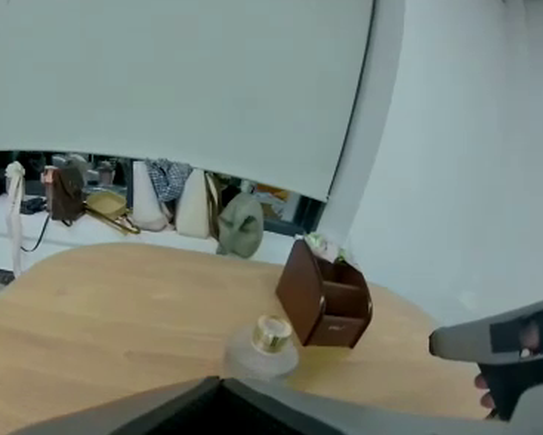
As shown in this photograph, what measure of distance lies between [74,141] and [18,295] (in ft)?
2.762

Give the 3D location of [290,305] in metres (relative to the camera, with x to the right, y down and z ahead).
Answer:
(0.037, 0.147, 0.364)

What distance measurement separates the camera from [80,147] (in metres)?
0.740

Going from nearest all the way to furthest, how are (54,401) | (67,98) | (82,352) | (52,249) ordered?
1. (54,401)
2. (82,352)
3. (52,249)
4. (67,98)

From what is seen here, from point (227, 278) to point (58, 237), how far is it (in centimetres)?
72.8

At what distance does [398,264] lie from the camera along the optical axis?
1156 millimetres

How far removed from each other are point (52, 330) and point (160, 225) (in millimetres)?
614

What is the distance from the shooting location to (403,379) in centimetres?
29.4

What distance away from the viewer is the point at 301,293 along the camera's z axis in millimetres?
347

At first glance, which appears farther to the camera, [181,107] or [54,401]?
[181,107]

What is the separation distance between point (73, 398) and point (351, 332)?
376mm

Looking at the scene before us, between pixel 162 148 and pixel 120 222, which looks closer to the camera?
pixel 120 222

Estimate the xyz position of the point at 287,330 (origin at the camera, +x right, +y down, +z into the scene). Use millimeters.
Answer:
(17, 95, 175)

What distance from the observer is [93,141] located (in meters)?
0.758

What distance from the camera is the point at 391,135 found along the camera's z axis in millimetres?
958

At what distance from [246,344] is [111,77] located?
42.54 inches

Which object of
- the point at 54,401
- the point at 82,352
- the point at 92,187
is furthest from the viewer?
the point at 92,187

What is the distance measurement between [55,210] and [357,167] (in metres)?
1.257

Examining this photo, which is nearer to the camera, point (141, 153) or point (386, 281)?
point (141, 153)

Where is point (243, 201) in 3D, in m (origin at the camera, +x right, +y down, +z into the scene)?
(-0.107, -0.062, 0.881)

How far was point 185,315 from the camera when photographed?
0.930 ft

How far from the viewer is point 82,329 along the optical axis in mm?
186

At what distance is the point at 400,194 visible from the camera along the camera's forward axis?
1043 mm
